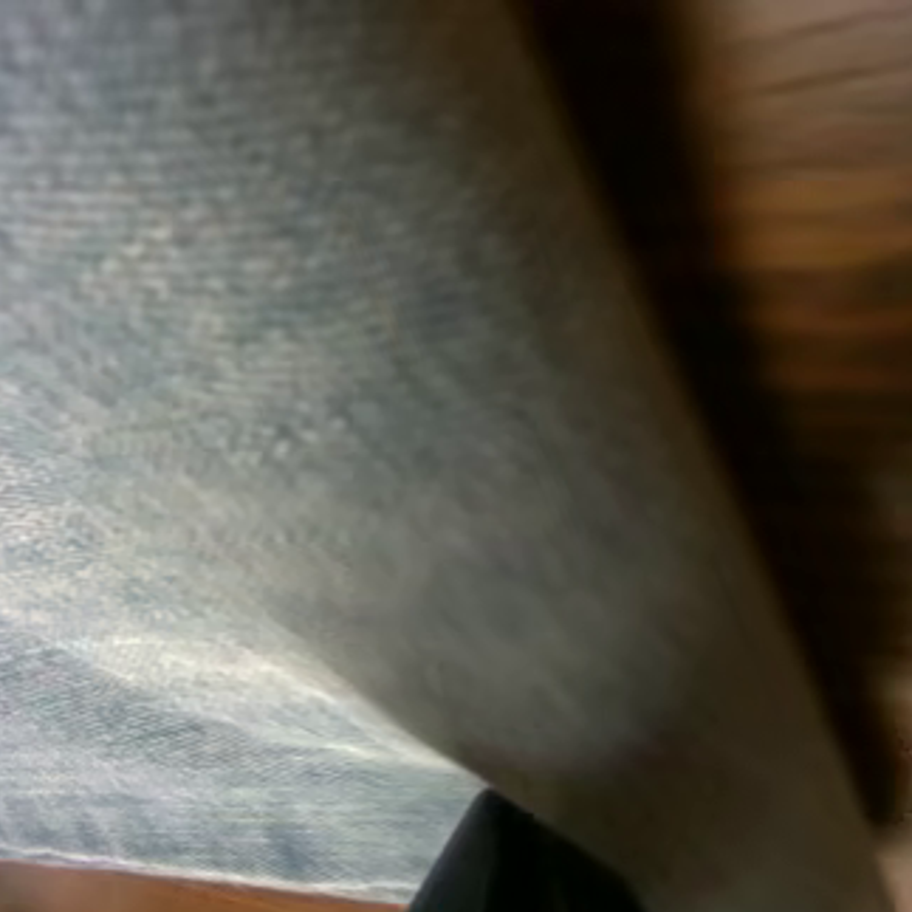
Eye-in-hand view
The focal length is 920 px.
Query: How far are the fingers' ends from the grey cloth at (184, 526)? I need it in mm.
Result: It measures 48 millimeters.
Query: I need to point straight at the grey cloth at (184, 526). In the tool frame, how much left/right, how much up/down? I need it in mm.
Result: Shift 36 millimeters to the left and 29 millimeters up.
